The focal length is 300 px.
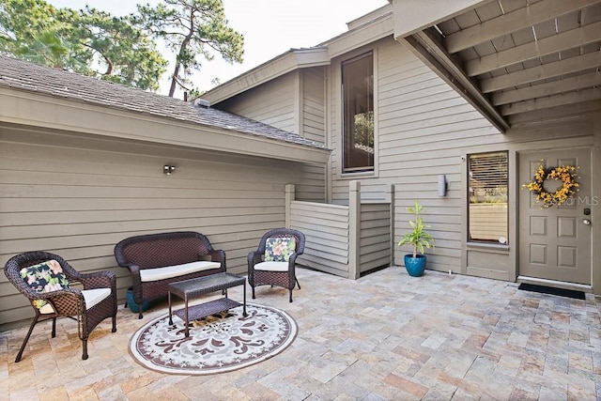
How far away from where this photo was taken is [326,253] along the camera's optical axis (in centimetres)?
557

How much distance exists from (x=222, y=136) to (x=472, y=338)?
4046 millimetres

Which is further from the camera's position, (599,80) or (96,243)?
(96,243)

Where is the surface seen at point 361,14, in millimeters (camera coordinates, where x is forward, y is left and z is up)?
(7422, -1509, 4633)

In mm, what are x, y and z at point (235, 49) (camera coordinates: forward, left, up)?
(12789, 2802, 6492)

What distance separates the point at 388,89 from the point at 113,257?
576 centimetres

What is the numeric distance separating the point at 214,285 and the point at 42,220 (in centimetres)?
217

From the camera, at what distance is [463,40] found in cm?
230

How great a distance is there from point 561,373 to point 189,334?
10.6 ft

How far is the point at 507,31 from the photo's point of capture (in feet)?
6.76

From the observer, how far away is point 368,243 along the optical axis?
5.50 metres

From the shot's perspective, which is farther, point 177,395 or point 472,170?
point 472,170

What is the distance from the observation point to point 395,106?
6.10 meters

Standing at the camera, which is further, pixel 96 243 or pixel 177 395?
pixel 96 243

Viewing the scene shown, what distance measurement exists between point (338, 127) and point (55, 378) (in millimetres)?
6360

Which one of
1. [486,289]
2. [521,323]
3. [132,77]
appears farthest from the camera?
[132,77]

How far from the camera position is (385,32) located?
5766 millimetres

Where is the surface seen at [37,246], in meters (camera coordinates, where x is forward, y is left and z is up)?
(3.43, 3.03, -0.53)

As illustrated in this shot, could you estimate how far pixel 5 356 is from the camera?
2646 millimetres

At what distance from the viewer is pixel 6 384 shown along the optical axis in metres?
2.22

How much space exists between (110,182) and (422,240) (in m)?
5.03

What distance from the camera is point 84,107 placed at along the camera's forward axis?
10.7 feet

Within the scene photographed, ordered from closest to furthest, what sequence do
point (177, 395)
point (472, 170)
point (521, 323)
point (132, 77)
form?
point (177, 395), point (521, 323), point (472, 170), point (132, 77)
